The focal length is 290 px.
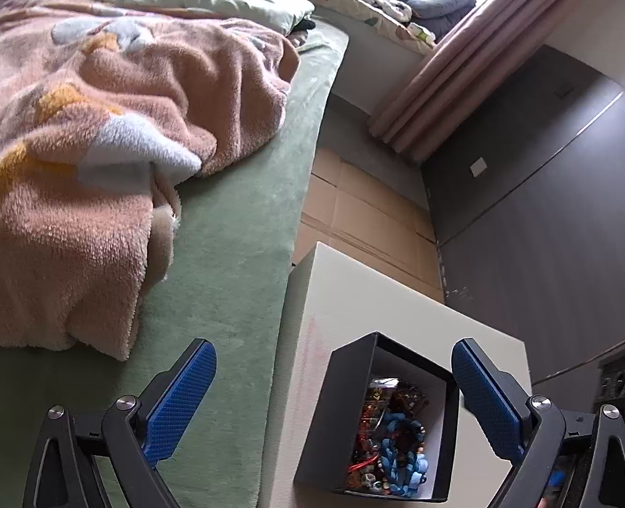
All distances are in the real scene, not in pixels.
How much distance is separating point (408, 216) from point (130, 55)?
50.60 inches

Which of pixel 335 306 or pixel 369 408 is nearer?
pixel 369 408

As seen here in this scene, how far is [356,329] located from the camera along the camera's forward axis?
26.6 cm

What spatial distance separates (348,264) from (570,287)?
0.786 meters

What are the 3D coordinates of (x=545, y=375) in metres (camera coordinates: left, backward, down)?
(-0.654, -0.573, 0.348)

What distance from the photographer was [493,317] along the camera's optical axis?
0.844 m

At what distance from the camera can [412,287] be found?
1.052 m

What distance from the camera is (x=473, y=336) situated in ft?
1.162

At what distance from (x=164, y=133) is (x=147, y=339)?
0.152 meters

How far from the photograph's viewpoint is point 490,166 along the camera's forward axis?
112.0 centimetres

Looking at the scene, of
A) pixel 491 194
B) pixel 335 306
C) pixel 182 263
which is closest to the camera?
pixel 182 263

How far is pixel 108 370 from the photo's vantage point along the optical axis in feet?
0.474

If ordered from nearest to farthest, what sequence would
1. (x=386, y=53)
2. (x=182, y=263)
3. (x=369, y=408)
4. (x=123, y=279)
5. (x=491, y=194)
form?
(x=123, y=279) → (x=369, y=408) → (x=182, y=263) → (x=491, y=194) → (x=386, y=53)

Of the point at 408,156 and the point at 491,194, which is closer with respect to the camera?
the point at 491,194

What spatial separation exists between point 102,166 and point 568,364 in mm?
973

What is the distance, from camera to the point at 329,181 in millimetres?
1156

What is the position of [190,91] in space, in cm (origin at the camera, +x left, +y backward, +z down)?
(12.4, -23.9, -16.1)

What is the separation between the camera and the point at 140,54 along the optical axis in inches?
7.59

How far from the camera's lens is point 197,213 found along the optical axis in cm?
24.4

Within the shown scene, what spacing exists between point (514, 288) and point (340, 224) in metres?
0.665

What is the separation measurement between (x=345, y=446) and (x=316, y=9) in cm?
164.7

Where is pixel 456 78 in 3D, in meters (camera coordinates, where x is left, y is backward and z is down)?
(-0.703, -1.129, -0.885)

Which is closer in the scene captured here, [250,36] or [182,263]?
[182,263]
